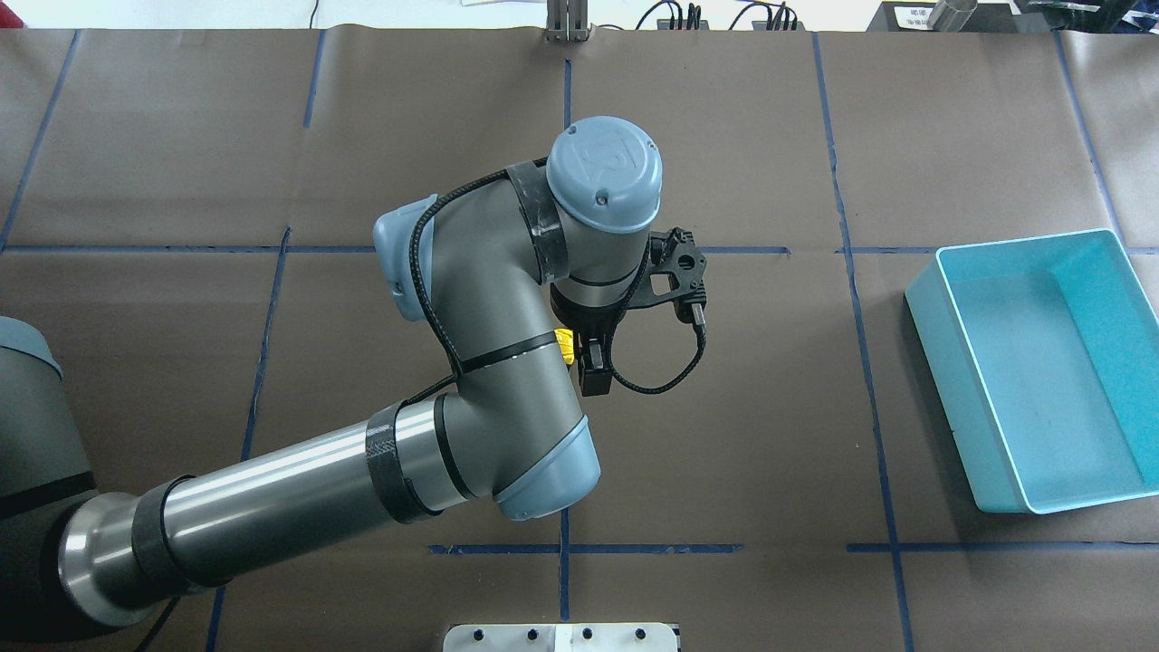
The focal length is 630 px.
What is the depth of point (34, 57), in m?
1.015
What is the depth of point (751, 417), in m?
0.817
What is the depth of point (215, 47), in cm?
102.5
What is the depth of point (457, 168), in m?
0.391
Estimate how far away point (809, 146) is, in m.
0.970
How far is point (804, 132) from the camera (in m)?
0.974
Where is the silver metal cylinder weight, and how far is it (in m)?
(949, 15), 1.078 m
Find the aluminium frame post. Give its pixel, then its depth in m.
(566, 20), 0.989 m
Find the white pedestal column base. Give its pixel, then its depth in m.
(615, 637), 0.709 m
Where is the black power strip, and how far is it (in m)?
(783, 21), 1.126 m
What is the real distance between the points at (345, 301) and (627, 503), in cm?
46.3
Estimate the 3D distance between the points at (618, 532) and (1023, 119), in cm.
88.3
